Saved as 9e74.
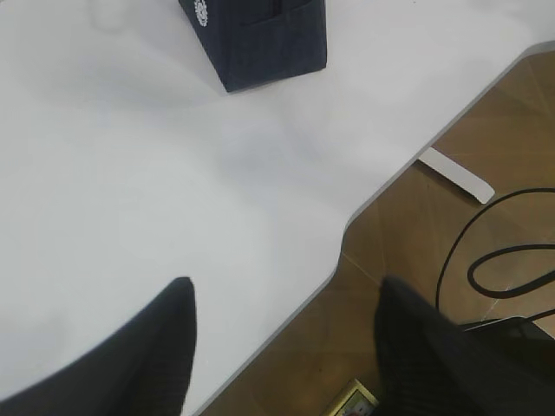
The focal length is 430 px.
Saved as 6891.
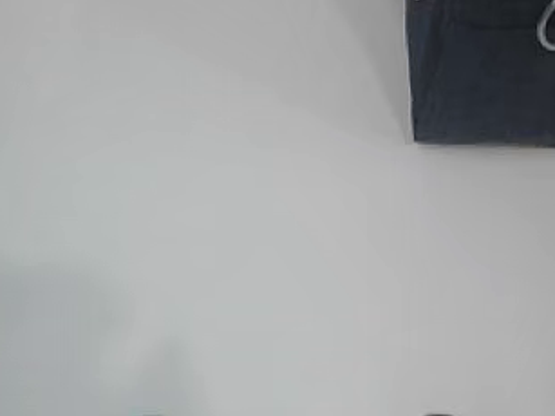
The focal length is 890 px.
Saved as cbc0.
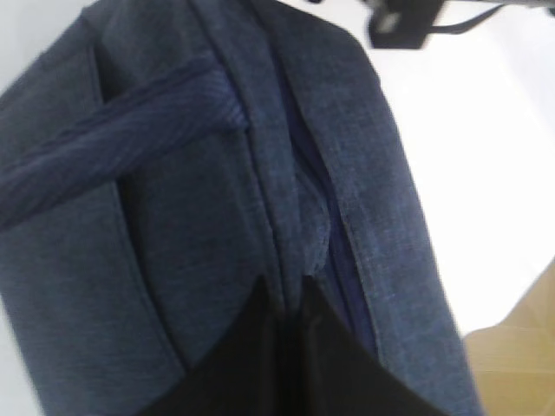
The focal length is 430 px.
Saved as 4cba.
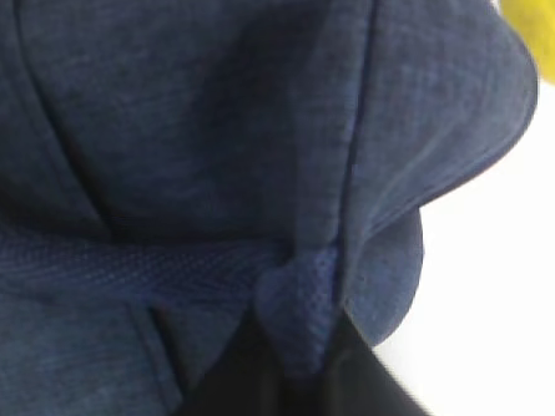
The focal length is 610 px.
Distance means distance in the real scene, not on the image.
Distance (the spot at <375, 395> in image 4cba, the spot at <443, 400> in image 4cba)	28.7 cm
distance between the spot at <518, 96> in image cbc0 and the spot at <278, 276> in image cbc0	52.9 cm
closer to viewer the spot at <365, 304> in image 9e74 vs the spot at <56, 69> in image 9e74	the spot at <56, 69> in image 9e74
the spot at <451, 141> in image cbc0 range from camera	47.8 cm
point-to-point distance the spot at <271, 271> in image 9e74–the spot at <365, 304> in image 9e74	77.2 cm
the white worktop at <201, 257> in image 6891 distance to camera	44.0 cm
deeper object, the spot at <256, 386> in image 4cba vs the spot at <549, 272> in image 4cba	the spot at <549, 272> in image 4cba
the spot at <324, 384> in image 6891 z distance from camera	38.8 cm
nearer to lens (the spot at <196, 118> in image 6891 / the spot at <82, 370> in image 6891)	the spot at <82, 370> in image 6891
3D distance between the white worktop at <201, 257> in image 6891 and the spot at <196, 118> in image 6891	9.7 cm
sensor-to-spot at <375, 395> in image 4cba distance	8.3 cm
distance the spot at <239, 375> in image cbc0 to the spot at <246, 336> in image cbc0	1.3 cm
